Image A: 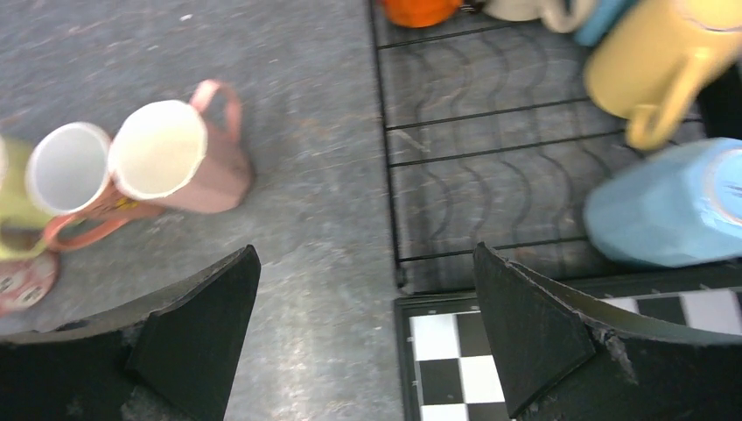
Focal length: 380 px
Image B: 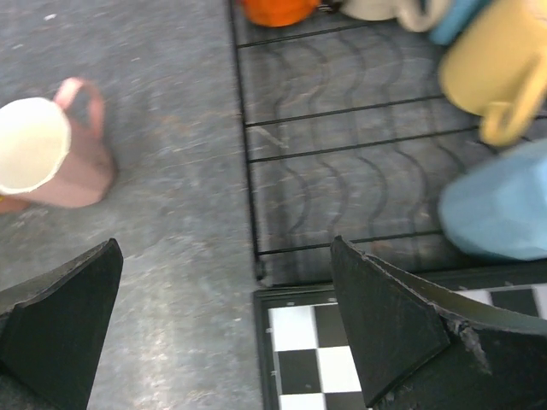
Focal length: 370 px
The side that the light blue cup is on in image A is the right.
